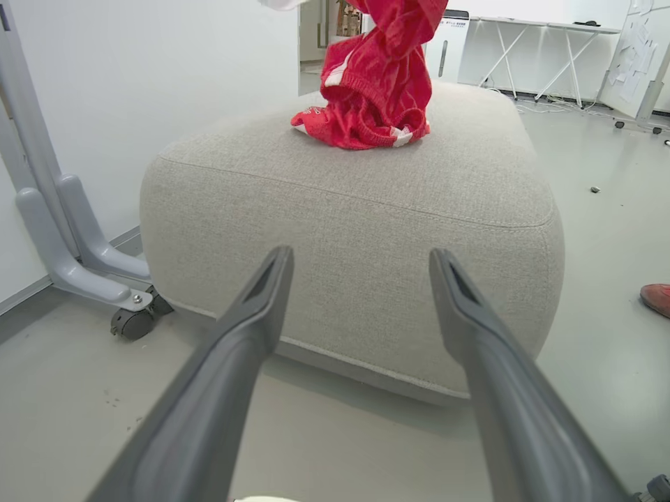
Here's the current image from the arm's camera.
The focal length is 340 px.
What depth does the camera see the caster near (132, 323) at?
58.1 centimeters
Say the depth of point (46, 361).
54.9 centimeters
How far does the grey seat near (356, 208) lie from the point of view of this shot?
36.2 centimeters
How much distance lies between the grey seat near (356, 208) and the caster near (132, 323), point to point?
45.3 centimeters
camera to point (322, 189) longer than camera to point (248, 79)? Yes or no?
No
